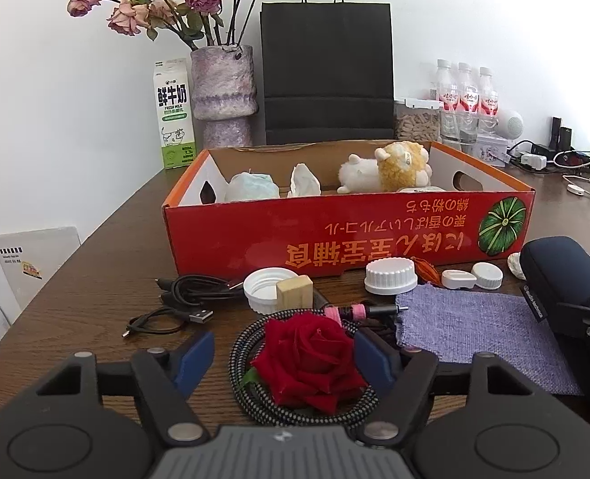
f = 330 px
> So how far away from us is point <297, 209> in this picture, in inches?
That's 9.2 in.
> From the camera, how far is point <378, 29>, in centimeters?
53.9 cm or so.
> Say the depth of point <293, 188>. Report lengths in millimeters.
337 mm from the camera.
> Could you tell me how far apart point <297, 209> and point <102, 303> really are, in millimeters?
They're about 182 mm apart.
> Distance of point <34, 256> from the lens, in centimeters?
It's 84.4 cm away.
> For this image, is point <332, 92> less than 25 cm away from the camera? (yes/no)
No.
